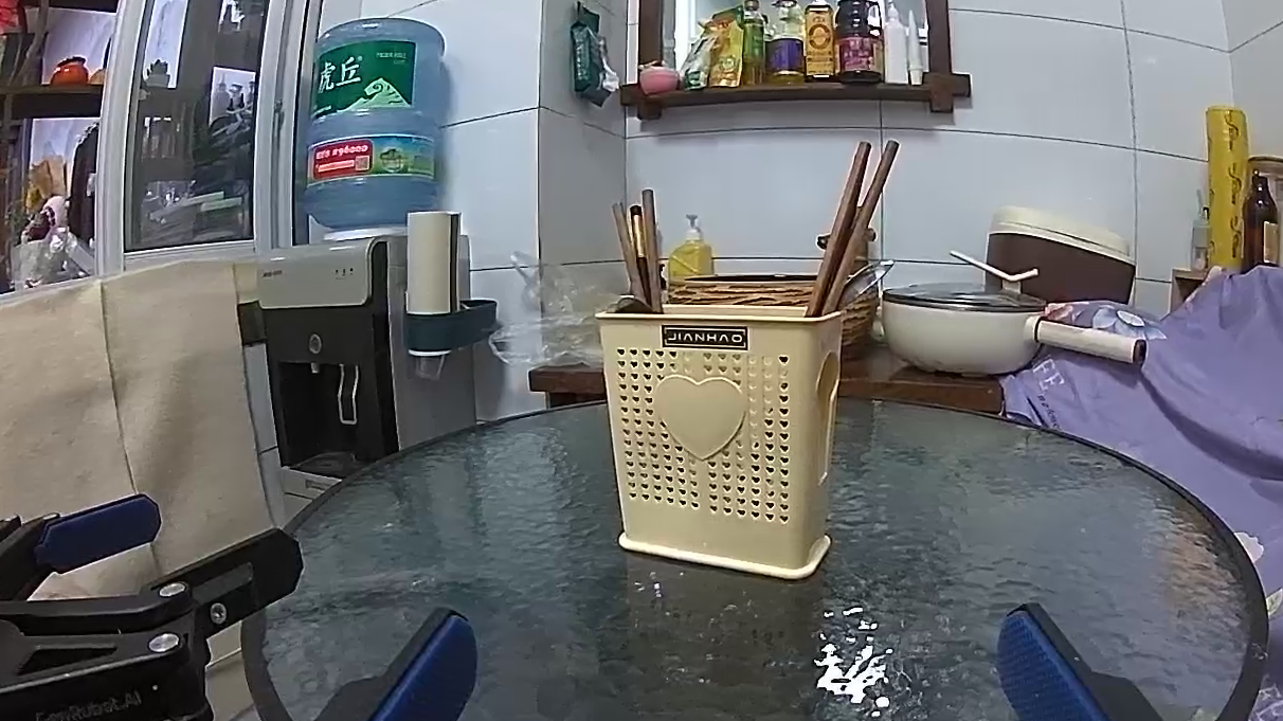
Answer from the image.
Looking at this image, is the beige slotted utensil holder at (721, 399) narrow enough for a gripper whose fingers open to 300 millimeters? Return a boolean.
=> True
To get to the beige slotted utensil holder at (721, 399) in this view, which way must the pot at (944, 327) slide, left or right?
=> left
What depth direction, closer to the camera or farther from it, takes the beige slotted utensil holder at (721, 399) to the pot at (944, 327)?
=> farther
